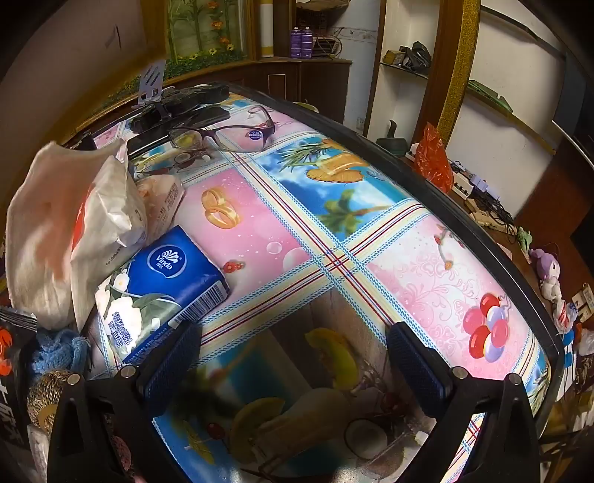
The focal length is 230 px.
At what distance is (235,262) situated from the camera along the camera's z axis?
5.56 inches

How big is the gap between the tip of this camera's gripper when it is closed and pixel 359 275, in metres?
0.05

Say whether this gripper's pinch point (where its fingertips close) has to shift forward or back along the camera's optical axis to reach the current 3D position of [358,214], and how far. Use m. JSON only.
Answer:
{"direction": "forward", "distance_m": 0.034}

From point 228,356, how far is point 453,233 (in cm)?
19.0

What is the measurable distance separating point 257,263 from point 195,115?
0.30m

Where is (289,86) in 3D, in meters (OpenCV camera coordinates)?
(-0.025, -1.008, 1.081)

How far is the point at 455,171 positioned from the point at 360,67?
906 mm

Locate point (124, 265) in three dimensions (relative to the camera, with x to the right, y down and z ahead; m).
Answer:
(-0.101, 0.005, 0.110)

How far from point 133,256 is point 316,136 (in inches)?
8.97

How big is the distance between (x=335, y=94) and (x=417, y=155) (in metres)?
0.85

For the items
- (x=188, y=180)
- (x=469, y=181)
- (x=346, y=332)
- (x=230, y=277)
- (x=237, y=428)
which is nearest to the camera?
(x=237, y=428)

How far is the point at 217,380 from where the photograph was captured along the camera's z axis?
101 millimetres

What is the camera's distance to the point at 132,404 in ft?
0.16

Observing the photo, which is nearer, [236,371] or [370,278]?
[236,371]

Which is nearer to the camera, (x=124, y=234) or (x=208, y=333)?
(x=124, y=234)

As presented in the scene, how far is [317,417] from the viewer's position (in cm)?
9.1

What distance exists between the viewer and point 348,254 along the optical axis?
143 millimetres

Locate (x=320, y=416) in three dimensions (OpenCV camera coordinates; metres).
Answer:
(0.013, 0.078, 0.091)

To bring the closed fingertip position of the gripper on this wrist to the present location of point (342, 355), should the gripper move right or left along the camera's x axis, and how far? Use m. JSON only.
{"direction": "right", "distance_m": 0.024}

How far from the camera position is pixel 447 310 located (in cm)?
11.5

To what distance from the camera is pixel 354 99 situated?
1.25 m

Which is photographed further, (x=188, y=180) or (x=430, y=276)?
(x=188, y=180)

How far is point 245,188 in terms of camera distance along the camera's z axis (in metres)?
0.18

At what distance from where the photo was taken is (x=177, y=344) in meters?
0.09

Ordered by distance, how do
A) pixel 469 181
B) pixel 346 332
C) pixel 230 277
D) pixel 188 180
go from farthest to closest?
pixel 469 181 → pixel 188 180 → pixel 230 277 → pixel 346 332

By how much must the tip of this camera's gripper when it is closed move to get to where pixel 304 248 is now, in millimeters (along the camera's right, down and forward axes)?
(6, -42, 17)

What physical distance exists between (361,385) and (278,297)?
0.07 m
